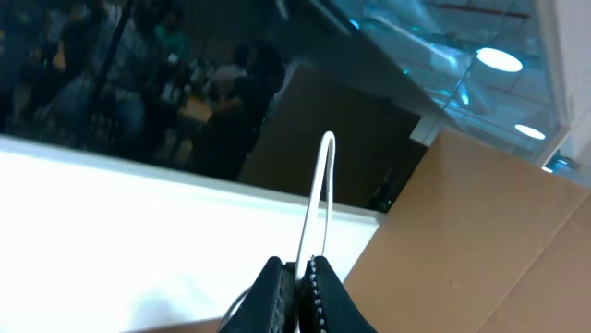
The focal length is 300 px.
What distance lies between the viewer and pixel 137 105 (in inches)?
19.71

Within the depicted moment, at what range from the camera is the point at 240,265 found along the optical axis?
75.8cm

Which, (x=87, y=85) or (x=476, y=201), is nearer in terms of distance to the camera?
(x=87, y=85)

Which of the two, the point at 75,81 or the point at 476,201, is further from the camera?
the point at 476,201

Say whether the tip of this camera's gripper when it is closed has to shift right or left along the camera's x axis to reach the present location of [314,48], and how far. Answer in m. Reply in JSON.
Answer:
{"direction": "right", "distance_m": 0.037}

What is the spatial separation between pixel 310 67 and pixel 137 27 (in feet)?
1.127

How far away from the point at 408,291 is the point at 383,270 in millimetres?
106

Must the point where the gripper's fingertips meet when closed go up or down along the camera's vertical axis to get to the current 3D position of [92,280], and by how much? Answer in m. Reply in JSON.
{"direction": "down", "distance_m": 0.173}

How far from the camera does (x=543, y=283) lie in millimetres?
754

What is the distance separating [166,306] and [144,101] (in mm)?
463

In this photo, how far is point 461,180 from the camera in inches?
36.43

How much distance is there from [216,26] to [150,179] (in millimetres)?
287

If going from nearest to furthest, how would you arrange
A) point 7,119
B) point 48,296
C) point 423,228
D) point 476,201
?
point 7,119 < point 48,296 < point 476,201 < point 423,228

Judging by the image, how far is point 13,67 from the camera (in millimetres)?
394

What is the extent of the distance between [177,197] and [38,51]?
29.3cm

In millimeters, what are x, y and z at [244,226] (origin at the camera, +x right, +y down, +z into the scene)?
(-124, 138, 697)

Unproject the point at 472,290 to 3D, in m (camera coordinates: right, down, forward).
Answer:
(0.502, 0.357, 0.855)

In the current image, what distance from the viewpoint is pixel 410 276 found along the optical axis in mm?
984

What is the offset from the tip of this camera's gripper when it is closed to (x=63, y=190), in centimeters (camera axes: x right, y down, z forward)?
(-34.6, 0.1, 34.4)

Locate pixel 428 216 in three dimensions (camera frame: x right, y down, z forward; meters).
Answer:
(0.426, 0.164, 0.979)

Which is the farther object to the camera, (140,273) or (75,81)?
(140,273)

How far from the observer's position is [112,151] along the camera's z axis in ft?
1.668

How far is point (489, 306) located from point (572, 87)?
1464 millimetres

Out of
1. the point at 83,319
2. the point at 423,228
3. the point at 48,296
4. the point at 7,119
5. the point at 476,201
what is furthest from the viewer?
the point at 423,228

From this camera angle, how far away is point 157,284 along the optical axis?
0.629 m

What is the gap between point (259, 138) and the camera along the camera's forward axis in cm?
67.1

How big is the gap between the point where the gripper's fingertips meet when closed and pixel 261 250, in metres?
0.710
